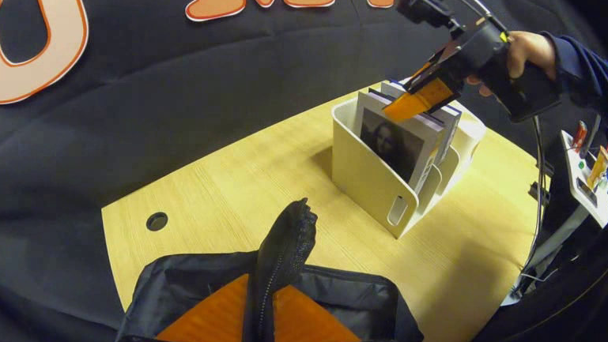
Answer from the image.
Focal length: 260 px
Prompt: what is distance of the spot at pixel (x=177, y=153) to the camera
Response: I'd say 581 millimeters.

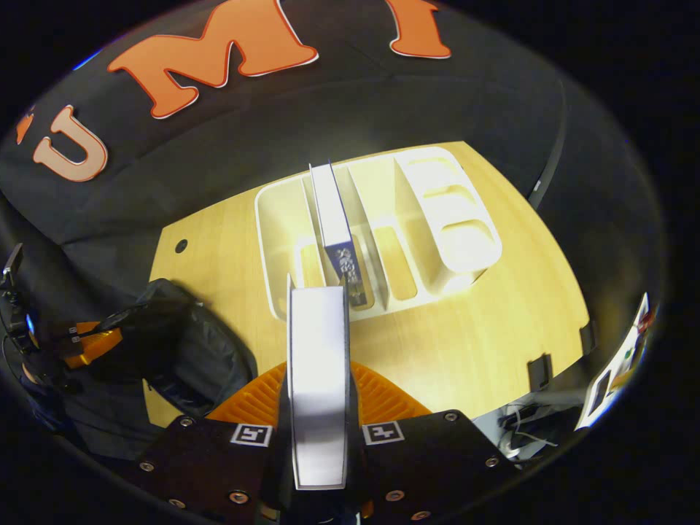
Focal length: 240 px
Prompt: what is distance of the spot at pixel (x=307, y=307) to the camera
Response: I'd say 131 millimeters.

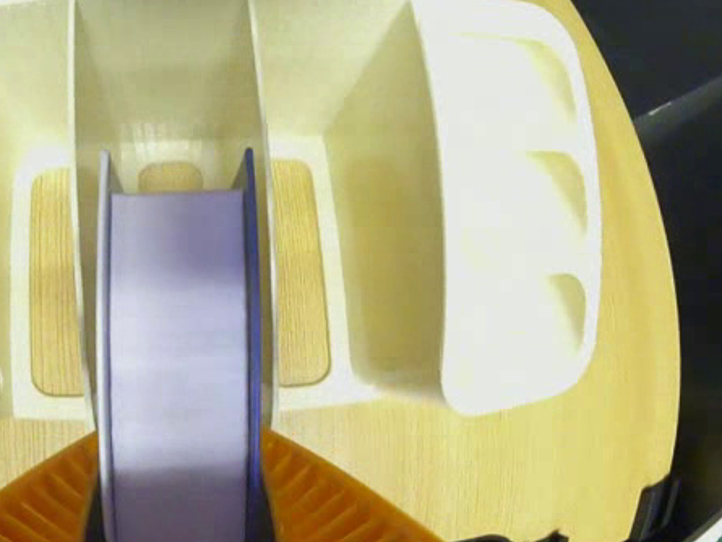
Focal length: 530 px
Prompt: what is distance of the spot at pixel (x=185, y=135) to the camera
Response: I'd say 324 millimeters.

